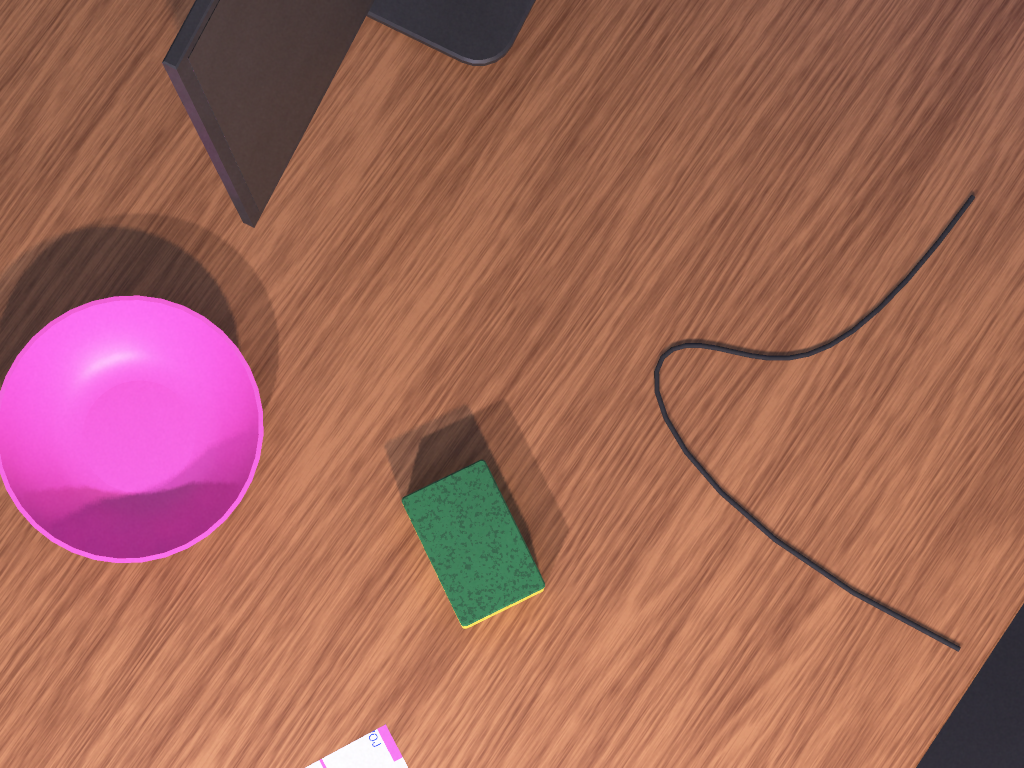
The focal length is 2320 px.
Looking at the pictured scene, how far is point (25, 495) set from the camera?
4.897 feet

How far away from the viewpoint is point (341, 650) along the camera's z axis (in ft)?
4.972

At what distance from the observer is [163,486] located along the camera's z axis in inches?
60.11

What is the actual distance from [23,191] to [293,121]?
240mm

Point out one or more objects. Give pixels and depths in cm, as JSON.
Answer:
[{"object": "bowl", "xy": [129, 429], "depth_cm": 153.2}]

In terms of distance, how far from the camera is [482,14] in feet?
5.148

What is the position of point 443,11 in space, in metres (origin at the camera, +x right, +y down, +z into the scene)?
(-0.046, -0.252, 1.569)

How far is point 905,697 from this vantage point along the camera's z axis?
151.3cm

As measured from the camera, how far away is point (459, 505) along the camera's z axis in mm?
1492

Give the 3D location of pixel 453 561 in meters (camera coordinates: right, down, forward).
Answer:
(-0.037, 0.114, 1.487)

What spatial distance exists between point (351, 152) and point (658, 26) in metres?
0.226

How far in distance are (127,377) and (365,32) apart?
28.4 centimetres

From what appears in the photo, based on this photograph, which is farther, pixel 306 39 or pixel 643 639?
pixel 643 639

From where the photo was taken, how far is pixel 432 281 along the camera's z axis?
1.552 metres

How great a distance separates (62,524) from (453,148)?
0.360 m

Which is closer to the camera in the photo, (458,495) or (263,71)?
(263,71)

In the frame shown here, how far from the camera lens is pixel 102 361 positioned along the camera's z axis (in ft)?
5.029
